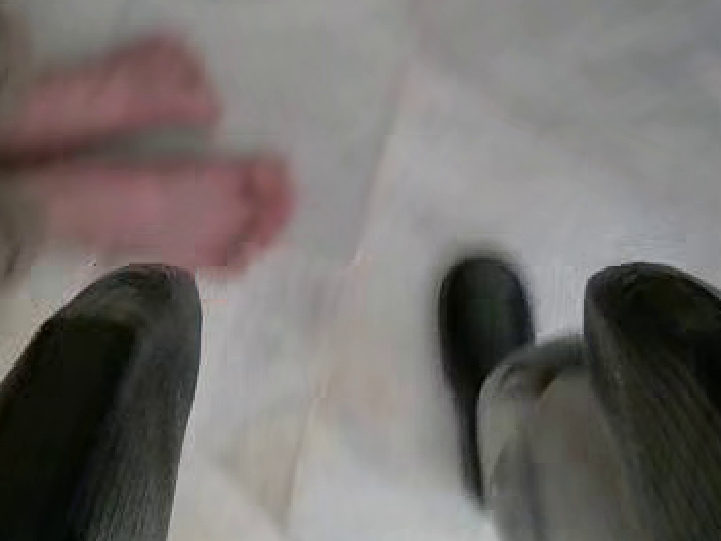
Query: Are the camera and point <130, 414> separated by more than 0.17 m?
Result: Nope
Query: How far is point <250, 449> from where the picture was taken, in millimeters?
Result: I'd estimate 666 mm.
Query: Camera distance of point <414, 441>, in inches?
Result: I'd estimate 25.7 in.
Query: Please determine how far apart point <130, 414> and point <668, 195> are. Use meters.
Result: About 0.610 m.
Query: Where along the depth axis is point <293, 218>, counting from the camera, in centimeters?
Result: I'd estimate 64.8 cm.
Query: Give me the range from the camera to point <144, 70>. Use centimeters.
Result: Roughly 60.2 cm.
